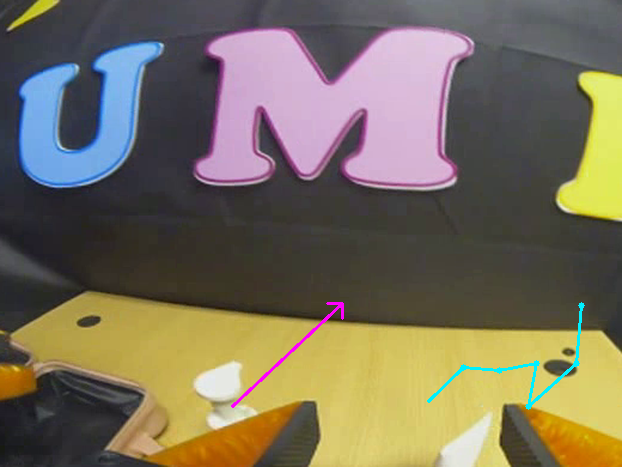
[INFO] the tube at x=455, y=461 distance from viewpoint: 210mm
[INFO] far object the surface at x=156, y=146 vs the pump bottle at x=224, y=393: the surface at x=156, y=146
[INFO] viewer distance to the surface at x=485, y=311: 547mm
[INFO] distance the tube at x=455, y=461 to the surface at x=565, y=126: 508mm
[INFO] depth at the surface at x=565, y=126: 407mm
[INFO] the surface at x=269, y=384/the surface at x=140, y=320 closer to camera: the surface at x=269, y=384
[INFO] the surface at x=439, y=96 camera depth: 437mm
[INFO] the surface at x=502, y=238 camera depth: 492mm
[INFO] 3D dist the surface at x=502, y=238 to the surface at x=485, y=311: 154mm
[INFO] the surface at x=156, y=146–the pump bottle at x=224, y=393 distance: 447mm
